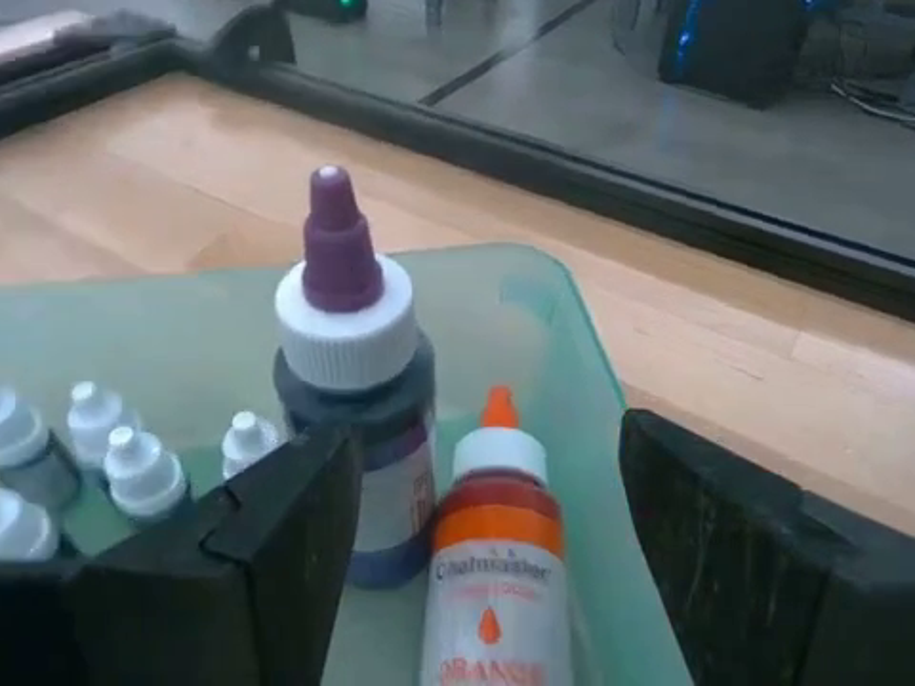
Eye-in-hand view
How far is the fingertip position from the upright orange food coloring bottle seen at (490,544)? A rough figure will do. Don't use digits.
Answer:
four centimetres
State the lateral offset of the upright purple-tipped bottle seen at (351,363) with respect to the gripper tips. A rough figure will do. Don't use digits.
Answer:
three centimetres to the left
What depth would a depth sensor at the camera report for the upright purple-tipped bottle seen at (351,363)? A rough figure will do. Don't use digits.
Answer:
eleven centimetres
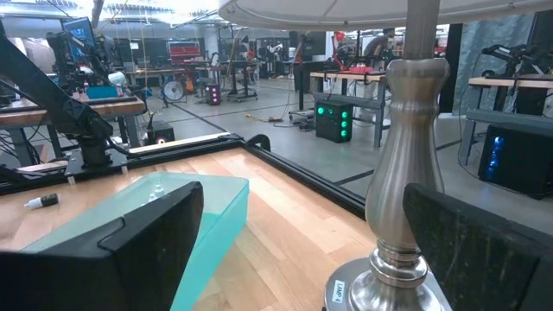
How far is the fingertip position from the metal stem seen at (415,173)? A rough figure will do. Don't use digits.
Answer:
thirteen centimetres
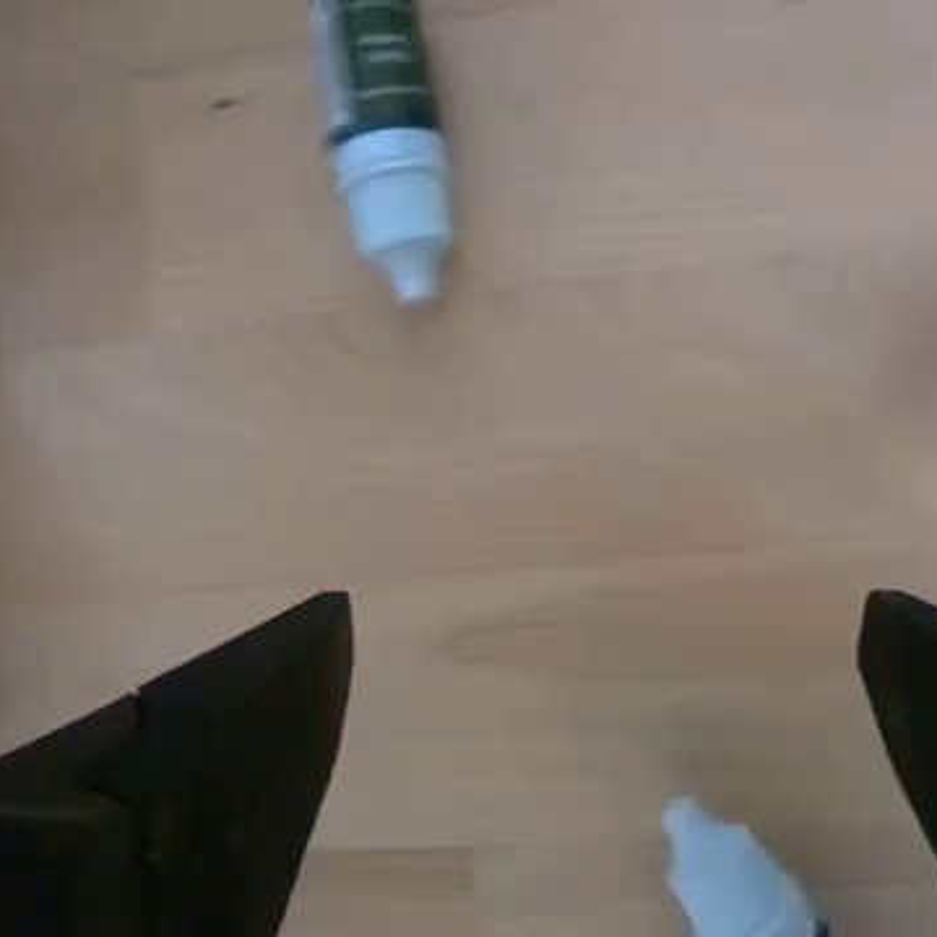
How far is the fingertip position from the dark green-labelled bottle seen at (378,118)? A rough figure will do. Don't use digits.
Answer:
eight centimetres
